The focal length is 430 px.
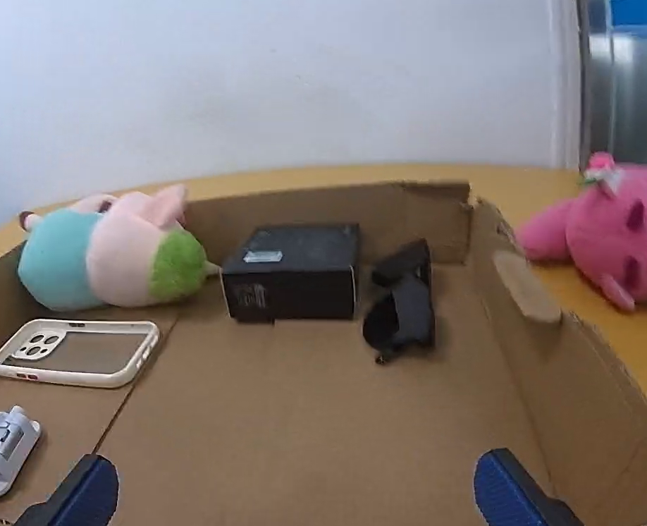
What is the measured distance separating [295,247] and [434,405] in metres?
0.170

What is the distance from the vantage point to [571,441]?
17.0 cm

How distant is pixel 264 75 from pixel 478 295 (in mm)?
668

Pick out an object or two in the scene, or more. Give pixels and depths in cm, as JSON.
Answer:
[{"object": "phone case", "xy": [75, 352], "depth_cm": 30.8}]

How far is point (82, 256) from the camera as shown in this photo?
12.96 inches

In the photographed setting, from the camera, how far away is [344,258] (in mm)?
326

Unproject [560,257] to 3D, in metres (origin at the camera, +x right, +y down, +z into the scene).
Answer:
(0.250, -0.013, 0.410)

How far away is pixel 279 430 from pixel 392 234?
0.233 m

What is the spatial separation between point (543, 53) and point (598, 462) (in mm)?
892

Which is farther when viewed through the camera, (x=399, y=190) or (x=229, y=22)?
(x=229, y=22)

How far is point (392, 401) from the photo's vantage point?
9.57 inches

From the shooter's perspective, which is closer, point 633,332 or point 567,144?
point 633,332

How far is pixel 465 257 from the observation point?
0.404 metres

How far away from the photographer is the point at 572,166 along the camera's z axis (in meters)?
0.863

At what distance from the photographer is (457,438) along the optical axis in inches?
8.28

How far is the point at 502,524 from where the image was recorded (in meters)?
0.081

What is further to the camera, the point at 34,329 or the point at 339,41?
the point at 339,41

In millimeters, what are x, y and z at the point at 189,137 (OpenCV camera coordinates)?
(-280, -276, 873)
